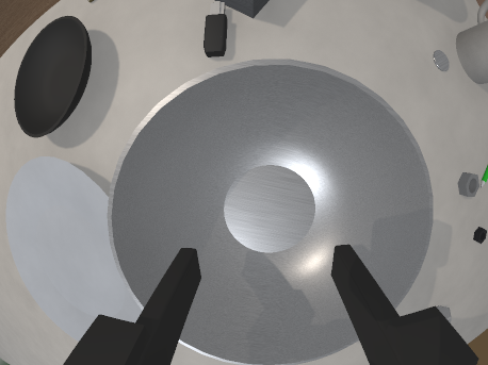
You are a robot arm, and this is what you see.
What's the move from fingertips to the coin, per gripper axis? Reply in plain English.
=> The coin is 0.186 m to the right, 0.161 m up and 0.078 m forward.
Which vertical adjustment, up or down in the camera picture, aims the jaws straight at the plug? Reply in plain English.
=> Up in the wrist-cam view.
Where is the nut at (465,182) left-right relative to the gripper fingers, and how far? Reply in plain English.
=> Just about 0.215 m to the right.
Compare the bowl at (270,205) and the plate at (65,246): which is nearer the fingertips? Reply in plain English.
=> The bowl sits closer.
Report the distance the bowl at (52,77) lies ahead of the fingertips along the gripper's heading. Reply in plain English.
=> 0.063 m or so.
To have my jaws aim straight at the bowl at (52,77), which way in my camera view: up or down? Reply in plain English.
=> Looks like up.
Which gripper-frame move puts the fingers right at the spot at pixel (393,234)? Reply in plain English.
=> 0.090 m to the right, 0.006 m up and 0.016 m forward in the gripper frame.
Moving forward 0.04 m along where it's aimed, does the hand stay short of the plug?
=> Yes
